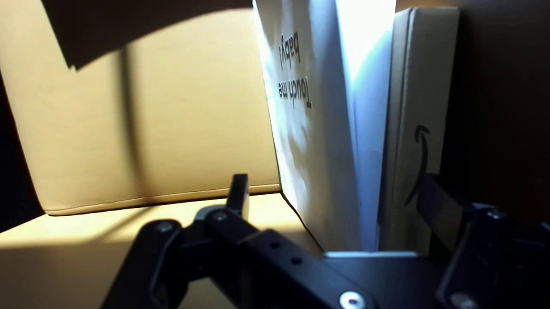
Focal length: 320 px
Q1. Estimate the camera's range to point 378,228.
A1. I'd estimate 190 mm.

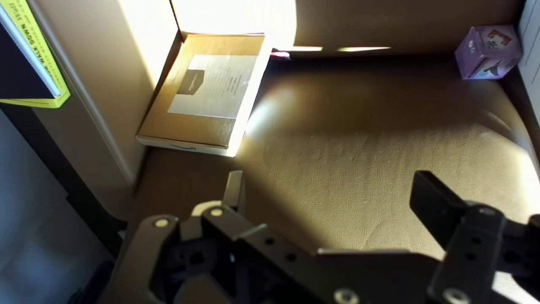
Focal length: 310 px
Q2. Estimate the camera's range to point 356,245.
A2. I'd estimate 391 mm.

